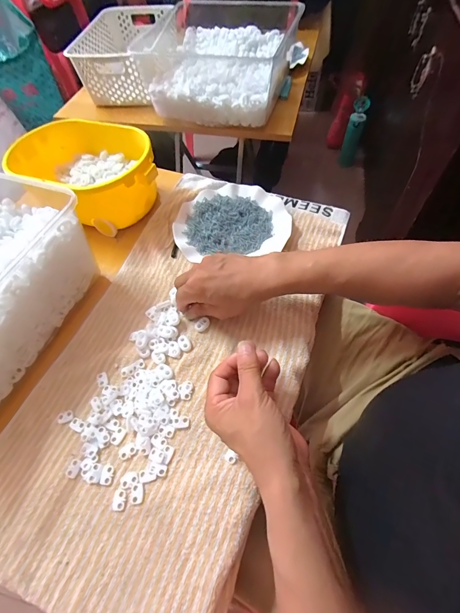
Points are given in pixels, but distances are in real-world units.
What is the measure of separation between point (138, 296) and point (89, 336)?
85 millimetres

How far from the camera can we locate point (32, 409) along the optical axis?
37.3cm

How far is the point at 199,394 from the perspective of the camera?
367 millimetres

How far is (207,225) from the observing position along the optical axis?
1.605 feet

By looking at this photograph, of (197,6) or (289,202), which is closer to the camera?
(289,202)

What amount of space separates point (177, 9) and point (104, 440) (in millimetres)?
947

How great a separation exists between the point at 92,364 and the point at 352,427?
13.55 inches

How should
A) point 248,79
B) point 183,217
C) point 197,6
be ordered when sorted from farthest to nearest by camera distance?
point 197,6, point 248,79, point 183,217

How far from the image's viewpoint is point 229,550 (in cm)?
28.9

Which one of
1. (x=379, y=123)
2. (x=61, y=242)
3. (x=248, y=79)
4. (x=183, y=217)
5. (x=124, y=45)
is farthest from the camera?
(x=379, y=123)

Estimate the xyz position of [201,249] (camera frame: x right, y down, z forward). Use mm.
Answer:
(-43, -88, 467)

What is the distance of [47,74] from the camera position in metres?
1.065

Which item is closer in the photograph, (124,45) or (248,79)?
(248,79)

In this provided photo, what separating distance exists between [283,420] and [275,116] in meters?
0.700

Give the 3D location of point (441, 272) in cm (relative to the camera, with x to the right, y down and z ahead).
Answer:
(23.7, -3.8, 33.5)

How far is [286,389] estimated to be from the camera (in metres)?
0.358

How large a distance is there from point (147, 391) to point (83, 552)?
6.32 inches

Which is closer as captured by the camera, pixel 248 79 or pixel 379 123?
pixel 248 79

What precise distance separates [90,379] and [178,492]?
0.174 metres

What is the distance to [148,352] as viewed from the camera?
393 mm

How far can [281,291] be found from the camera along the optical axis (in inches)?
13.95

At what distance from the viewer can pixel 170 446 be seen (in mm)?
338

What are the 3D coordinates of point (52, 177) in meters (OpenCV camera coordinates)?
(-0.335, -0.244, 0.566)
